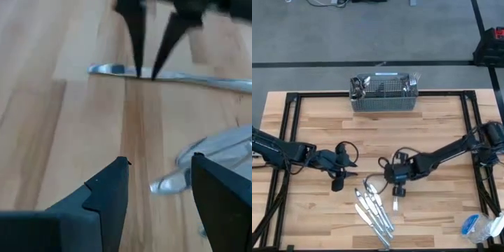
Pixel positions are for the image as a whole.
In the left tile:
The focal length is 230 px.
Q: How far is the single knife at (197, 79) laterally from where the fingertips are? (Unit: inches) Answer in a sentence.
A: Seen from the wrist camera, the single knife at (197, 79) is offset from the fingertips by 2.5 in to the right.
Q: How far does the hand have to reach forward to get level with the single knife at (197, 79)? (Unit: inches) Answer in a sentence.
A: The axial distance from the jaws to the single knife at (197, 79) is 8.2 in.
